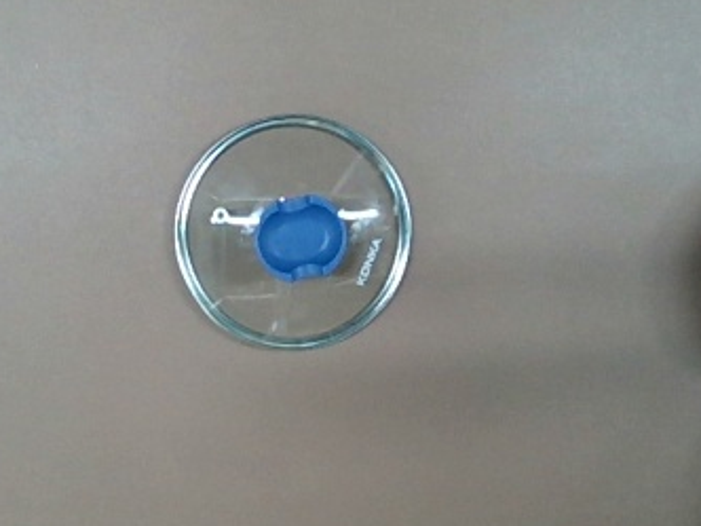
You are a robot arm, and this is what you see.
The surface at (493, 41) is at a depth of 0.614 m.
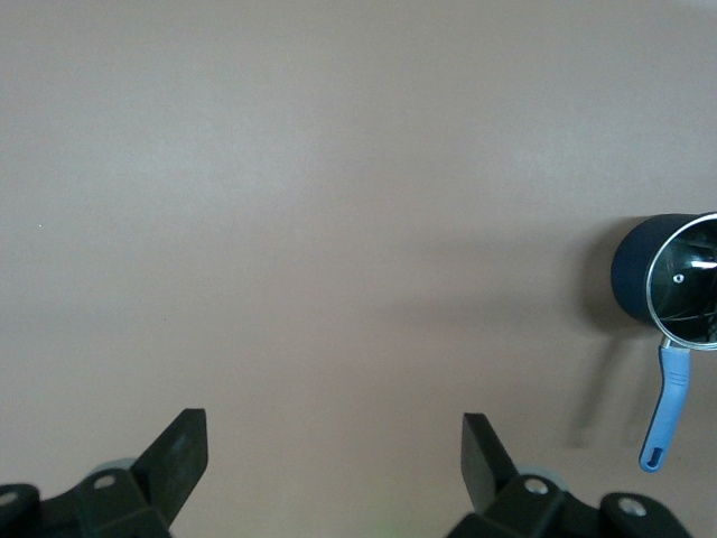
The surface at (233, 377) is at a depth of 0.627 m.
